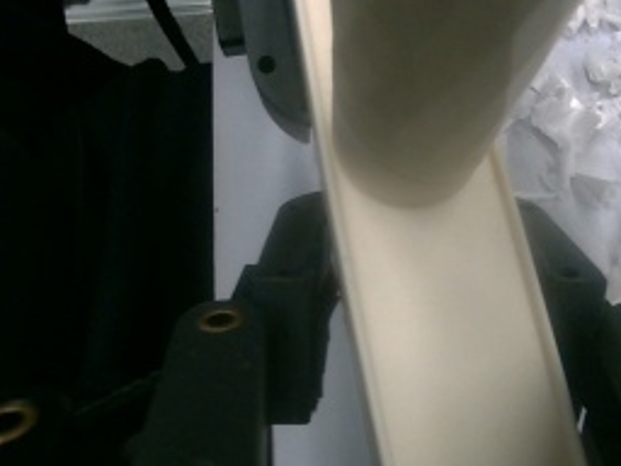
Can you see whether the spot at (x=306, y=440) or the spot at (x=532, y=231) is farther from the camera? The spot at (x=306, y=440) is the more distant one.
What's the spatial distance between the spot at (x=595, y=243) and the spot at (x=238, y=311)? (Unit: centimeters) 15.1 centimeters
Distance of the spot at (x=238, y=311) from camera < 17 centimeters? yes
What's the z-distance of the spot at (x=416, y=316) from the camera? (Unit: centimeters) Approximately 7.6 centimeters.
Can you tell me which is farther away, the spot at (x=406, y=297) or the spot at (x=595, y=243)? I think the spot at (x=595, y=243).
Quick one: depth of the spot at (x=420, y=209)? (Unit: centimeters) About 8.5 centimeters.
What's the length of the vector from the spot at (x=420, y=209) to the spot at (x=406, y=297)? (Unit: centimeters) Around 1.6 centimeters, point to point.
